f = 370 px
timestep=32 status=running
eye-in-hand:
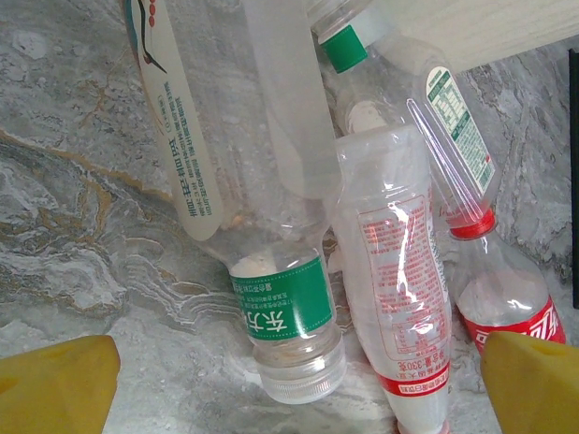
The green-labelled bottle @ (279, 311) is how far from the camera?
about 14.2 centimetres

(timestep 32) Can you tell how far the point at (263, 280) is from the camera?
about 14.1 centimetres

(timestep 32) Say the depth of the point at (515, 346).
about 7.9 centimetres

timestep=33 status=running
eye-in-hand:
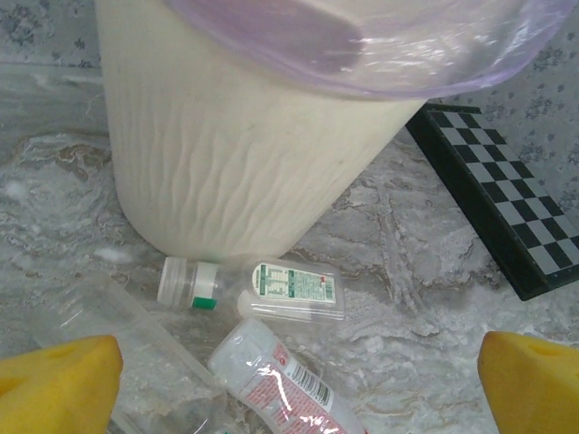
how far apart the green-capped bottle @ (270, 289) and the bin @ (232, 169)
about 12.4 centimetres

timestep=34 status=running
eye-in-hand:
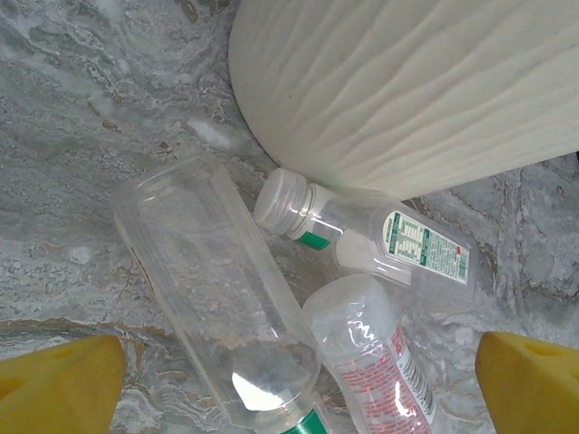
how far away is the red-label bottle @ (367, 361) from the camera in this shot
about 21.4 centimetres

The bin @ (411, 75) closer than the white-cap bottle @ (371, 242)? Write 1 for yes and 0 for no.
1

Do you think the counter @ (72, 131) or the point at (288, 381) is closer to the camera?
the point at (288, 381)

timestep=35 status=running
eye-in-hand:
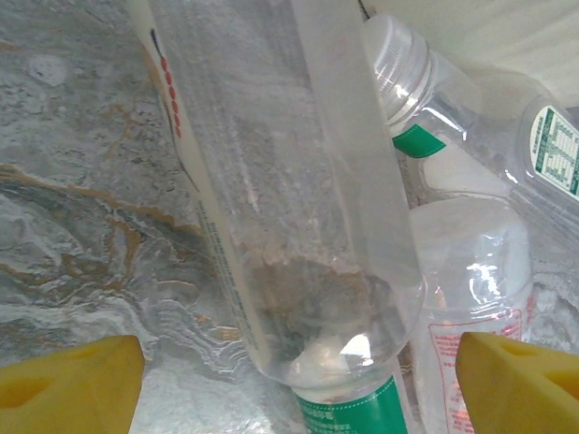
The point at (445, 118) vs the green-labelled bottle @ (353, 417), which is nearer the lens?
the green-labelled bottle @ (353, 417)

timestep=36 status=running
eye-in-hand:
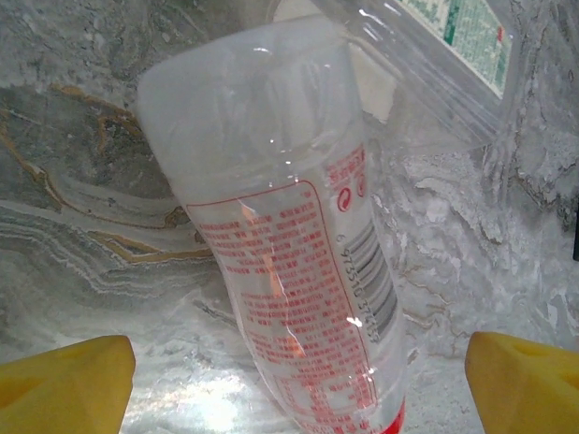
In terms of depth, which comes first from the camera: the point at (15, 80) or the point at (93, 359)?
the point at (93, 359)

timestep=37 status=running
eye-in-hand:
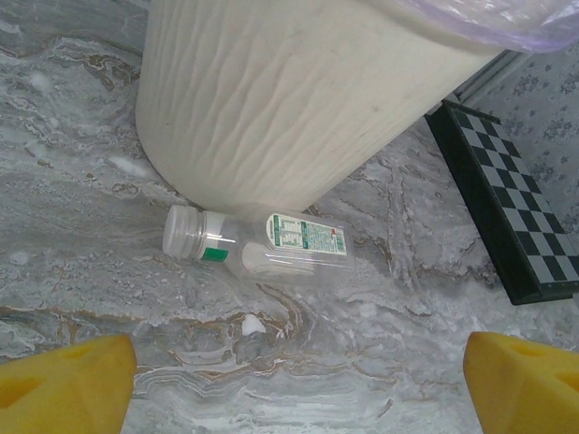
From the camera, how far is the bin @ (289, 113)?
about 23.0 centimetres

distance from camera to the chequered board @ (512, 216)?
about 55.1 centimetres

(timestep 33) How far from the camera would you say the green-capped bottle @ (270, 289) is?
about 31.1 centimetres

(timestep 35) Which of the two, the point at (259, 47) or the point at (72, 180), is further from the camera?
the point at (259, 47)

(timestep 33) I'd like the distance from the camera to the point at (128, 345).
about 30.1 centimetres

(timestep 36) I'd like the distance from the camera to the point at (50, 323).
about 10.6 centimetres

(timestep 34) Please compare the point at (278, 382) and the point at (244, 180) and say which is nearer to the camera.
the point at (278, 382)

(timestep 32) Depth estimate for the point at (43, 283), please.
about 13.5 centimetres

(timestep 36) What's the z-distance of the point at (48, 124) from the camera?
about 10.3 centimetres

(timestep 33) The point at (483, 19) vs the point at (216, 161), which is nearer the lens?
the point at (483, 19)

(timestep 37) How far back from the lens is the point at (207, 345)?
about 28.8 centimetres

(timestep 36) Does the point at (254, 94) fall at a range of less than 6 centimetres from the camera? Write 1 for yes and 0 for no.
0

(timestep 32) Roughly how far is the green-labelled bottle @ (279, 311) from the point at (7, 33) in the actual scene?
about 14.3 centimetres

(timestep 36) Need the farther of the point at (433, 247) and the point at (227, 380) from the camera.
the point at (433, 247)

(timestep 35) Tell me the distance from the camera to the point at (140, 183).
about 13.4 centimetres

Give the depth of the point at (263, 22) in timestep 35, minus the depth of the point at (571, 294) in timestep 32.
-28.8 centimetres

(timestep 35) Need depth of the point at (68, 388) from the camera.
about 6.6 centimetres

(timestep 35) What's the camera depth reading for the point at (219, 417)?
about 14.7 centimetres

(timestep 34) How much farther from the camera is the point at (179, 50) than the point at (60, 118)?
about 4.5 centimetres

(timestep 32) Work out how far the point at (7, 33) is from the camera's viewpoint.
about 13.3 centimetres

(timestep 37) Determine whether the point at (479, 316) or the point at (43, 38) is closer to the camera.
the point at (43, 38)

